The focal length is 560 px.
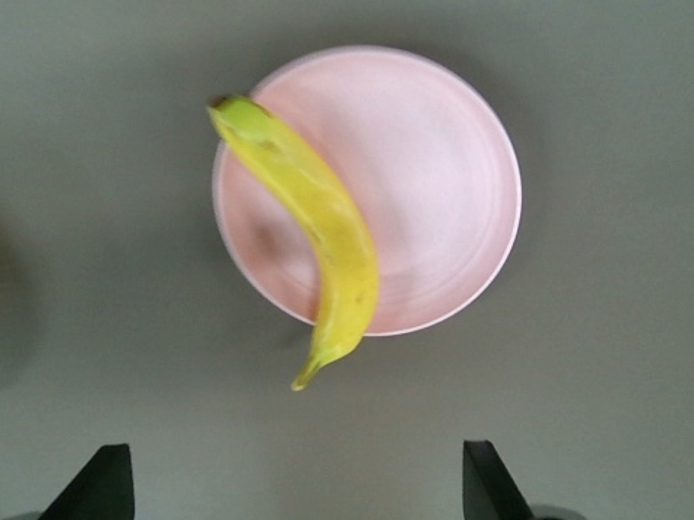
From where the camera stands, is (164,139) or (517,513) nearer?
(517,513)

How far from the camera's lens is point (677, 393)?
0.427 metres

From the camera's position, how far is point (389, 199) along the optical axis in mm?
382

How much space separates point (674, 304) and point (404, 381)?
7.99 inches

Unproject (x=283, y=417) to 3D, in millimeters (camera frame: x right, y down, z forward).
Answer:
(-55, 137, 487)

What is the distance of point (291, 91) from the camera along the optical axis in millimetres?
349

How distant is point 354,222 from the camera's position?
35.8 centimetres

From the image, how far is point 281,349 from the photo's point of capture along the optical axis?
0.454 metres

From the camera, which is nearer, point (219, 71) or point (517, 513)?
point (517, 513)

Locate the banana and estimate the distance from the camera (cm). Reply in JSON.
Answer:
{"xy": [310, 225], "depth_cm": 34.9}

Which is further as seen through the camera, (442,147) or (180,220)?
(180,220)

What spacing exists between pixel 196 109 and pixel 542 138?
0.746 ft

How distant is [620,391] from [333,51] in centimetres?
32.9

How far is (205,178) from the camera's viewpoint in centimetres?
39.6

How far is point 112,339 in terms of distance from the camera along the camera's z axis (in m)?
0.472

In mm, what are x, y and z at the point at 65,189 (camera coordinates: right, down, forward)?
(-210, -53, 411)

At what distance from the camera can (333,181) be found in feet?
1.147

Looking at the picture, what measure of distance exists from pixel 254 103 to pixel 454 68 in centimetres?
12.5
